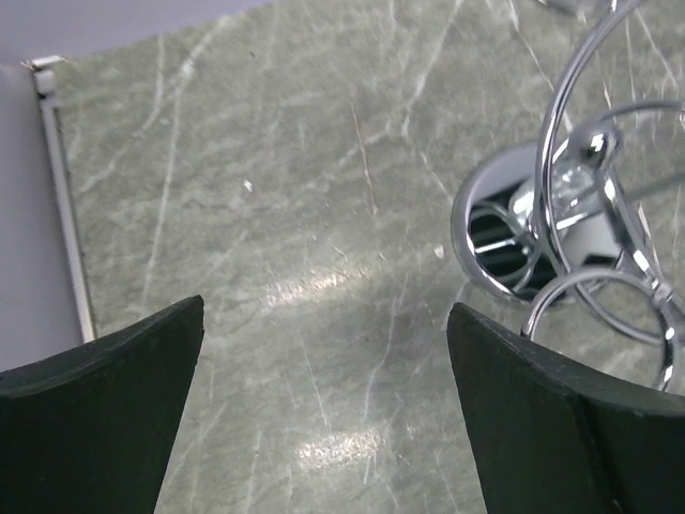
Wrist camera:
<question>What's the distance to the point at x=104, y=133 from the camera position?</question>
<answer>40.3 cm.</answer>
<question>the camera and the point at x=397, y=418 less than 50 cm apart? Yes or no?</question>
<answer>Yes.</answer>
<question>Could you tell me how far apart the point at x=428, y=465 and the point at x=397, y=418 really are?</question>
<answer>4.8 cm.</answer>
<question>is the camera less than 70 cm away from the point at x=444, y=240
Yes or no?</question>
<answer>Yes.</answer>
<question>Taking the point at x=32, y=456 as the reference, how far behind it is the point at x=385, y=34 in depth?</question>
<answer>32.1 cm.</answer>
<question>Is the point at x=330, y=48 out past 17 cm from the camera? Yes or no?</question>
<answer>Yes.</answer>
<question>Does the gap between the lens and the point at x=428, y=465 exceed 83 cm? Yes or no?</question>
<answer>No.</answer>
